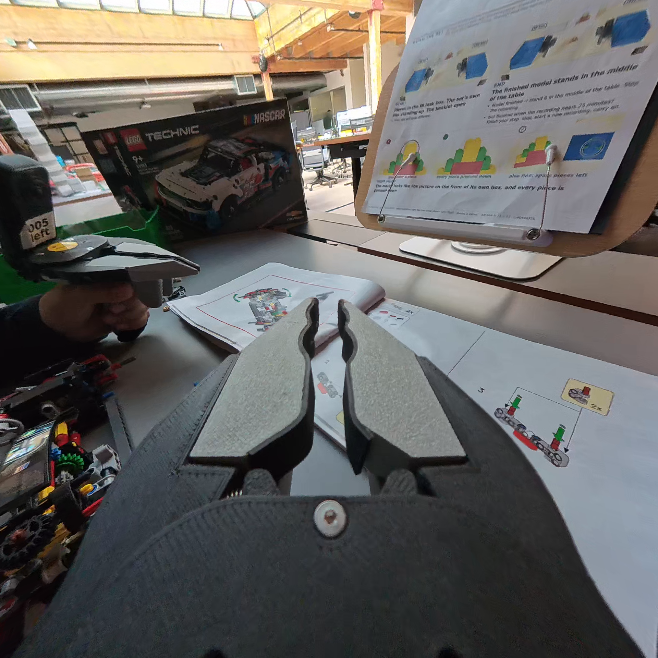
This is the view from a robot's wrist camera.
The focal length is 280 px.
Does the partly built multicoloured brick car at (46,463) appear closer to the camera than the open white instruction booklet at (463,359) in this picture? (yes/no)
yes
